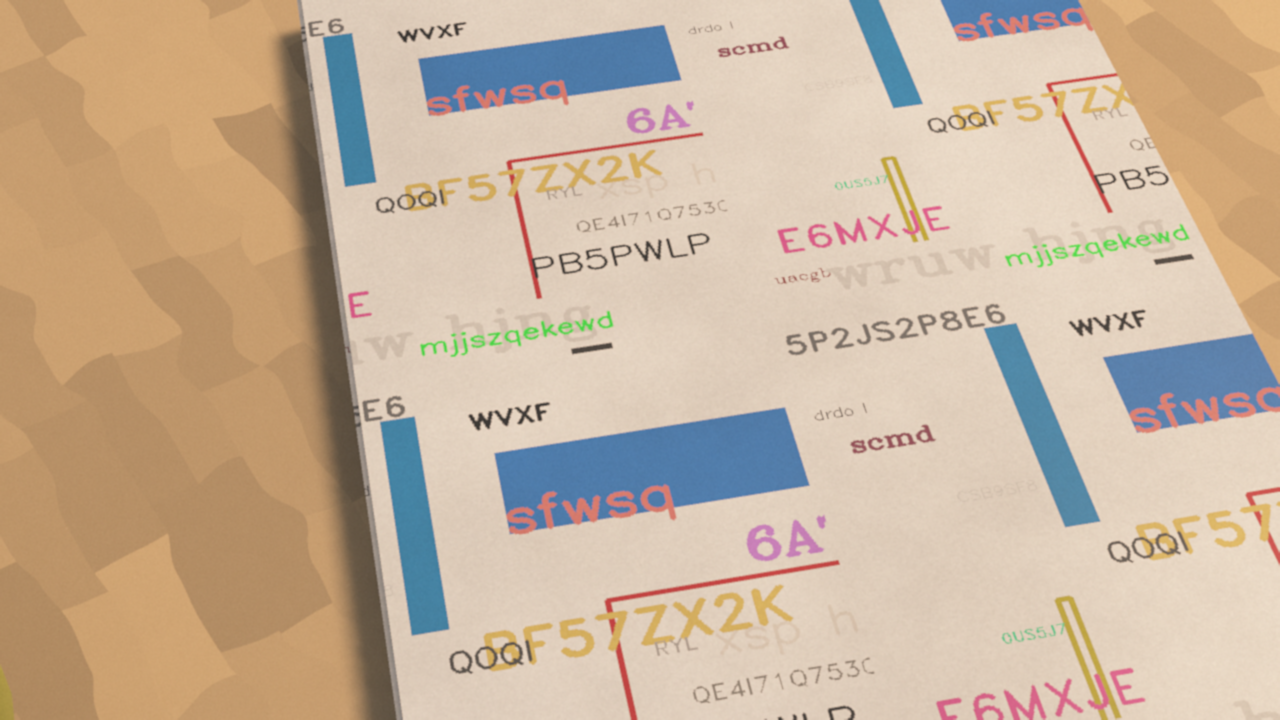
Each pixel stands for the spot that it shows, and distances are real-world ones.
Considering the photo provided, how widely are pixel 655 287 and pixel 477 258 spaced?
0.115ft

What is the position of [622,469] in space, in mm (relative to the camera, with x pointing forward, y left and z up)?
(400, 3, -19)

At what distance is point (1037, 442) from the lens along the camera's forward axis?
0.40 m

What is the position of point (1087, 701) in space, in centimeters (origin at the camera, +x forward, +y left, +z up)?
(36.4, -7.1, -5.5)

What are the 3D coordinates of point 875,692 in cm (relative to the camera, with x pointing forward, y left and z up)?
(36.6, -3.8, -5.3)

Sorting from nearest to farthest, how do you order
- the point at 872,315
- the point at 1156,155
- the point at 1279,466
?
the point at 1279,466, the point at 872,315, the point at 1156,155

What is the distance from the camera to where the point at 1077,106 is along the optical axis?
1.521 ft

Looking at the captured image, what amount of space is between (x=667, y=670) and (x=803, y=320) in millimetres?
83

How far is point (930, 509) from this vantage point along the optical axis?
392 mm

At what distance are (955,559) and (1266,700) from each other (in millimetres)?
55

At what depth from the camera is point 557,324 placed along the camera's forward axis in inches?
16.72

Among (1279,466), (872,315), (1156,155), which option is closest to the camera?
(1279,466)

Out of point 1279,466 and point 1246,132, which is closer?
point 1279,466

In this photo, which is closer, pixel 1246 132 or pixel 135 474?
pixel 135 474

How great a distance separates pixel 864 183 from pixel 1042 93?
0.152 feet

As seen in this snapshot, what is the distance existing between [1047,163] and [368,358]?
0.14 m

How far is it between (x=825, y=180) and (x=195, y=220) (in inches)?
5.00

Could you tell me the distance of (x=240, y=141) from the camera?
1.564ft

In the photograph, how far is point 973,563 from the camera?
0.38 m

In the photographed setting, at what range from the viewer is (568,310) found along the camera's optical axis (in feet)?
1.40

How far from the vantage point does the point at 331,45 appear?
48.3cm

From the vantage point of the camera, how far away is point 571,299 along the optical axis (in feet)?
1.41
